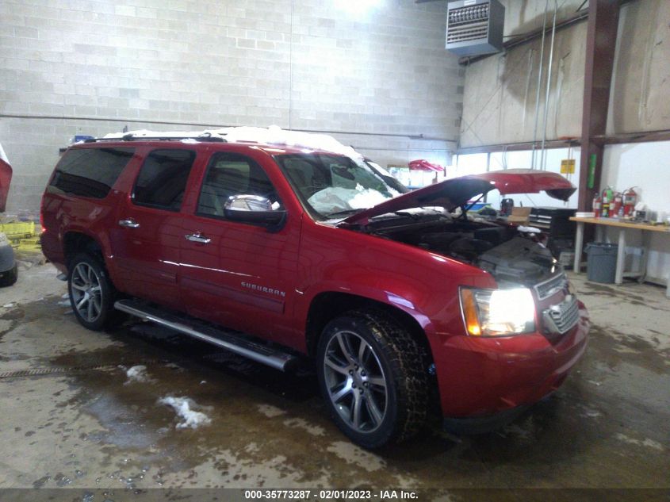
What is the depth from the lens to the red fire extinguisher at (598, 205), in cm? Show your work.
Edges: (598, 194), (597, 217)
True size parallel to the image plane ≈ 36.5 cm
Apparent size = √((598 − 597)² + (217 − 194)²) = 23 px
Focal length ≈ 480 px
Distance from the camera = focal length × true size / apparent size = 480 × 36.5 / 23 = 761.7 cm
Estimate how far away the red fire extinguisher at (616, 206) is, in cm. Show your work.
Edges: (617, 192), (616, 218)
True size parallel to the image plane ≈ 39.4 cm
Apparent size = √((617 − 616)² + (218 − 192)²) = 26 px
Distance from the camera = focal length × true size / apparent size = 480 × 39.4 / 26 = 727.4 cm
